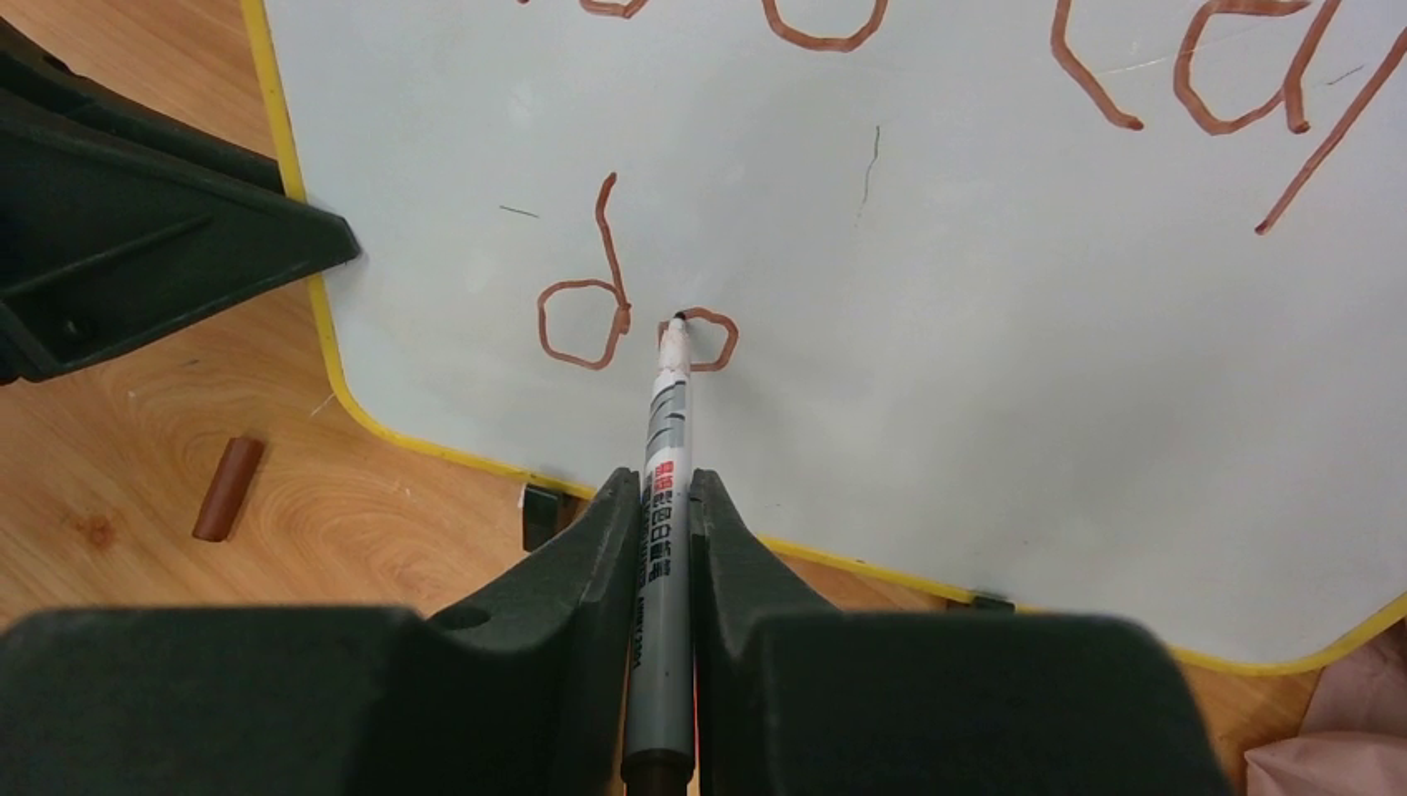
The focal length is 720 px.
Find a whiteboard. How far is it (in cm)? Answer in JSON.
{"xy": [1052, 402], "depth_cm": 19.4}
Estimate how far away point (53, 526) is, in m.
0.28
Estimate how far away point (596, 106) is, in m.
0.17
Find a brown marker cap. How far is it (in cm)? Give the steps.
Position in the image: (241, 456)
Edge pixels: (208, 539), (248, 439)
Apparent size = sqrt((248 - 208)^2 + (539 - 439)^2) = 108 px
Real size ≈ 4.1 cm
Distance from the camera = focal length * real size / apparent size = 720 * 4.1 / 108 = 27.3 cm
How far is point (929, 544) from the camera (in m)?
0.24
